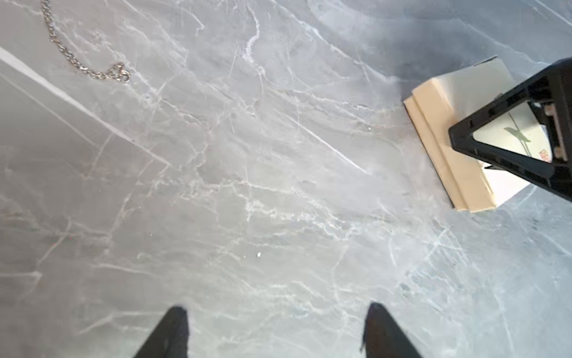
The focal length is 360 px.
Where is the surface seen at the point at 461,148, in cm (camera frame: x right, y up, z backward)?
(11.5, 2.0, -24.1)

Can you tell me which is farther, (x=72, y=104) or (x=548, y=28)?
(x=548, y=28)

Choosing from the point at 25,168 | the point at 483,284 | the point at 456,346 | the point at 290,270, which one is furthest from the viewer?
the point at 483,284

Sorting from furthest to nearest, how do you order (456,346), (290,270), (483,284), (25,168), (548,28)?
1. (548,28)
2. (483,284)
3. (456,346)
4. (290,270)
5. (25,168)

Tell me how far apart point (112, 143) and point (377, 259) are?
165 millimetres

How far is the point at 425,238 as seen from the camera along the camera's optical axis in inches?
9.99

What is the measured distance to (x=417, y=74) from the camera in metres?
0.29

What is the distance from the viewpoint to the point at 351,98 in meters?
0.26

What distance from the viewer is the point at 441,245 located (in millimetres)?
259

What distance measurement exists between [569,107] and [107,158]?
22.5 cm

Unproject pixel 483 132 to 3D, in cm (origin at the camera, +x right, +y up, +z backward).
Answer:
(12.4, 2.8, -23.0)

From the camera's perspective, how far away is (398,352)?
3.26 inches

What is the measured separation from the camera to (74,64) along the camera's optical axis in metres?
0.18

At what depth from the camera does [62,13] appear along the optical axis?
7.18 inches

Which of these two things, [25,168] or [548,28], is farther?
[548,28]

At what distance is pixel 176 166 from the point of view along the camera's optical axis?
0.19 m

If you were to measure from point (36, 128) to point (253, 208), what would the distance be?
11.3 centimetres

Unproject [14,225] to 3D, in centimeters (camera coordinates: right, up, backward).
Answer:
(-11.6, -1.8, -15.8)

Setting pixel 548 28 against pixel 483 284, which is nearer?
pixel 483 284

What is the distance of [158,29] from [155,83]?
0.109 feet

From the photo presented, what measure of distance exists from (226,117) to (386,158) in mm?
116

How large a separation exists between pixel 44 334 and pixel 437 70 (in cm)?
30.8

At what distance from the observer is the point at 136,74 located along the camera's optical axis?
0.19 m
